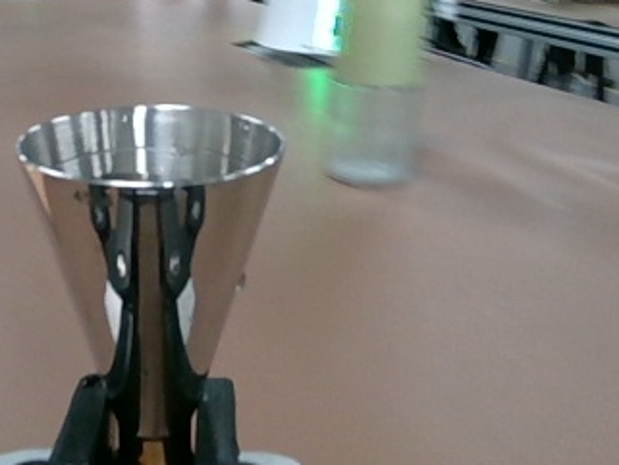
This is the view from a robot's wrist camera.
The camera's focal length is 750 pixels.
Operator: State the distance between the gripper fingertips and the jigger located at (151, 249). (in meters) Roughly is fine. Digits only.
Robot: 0.06
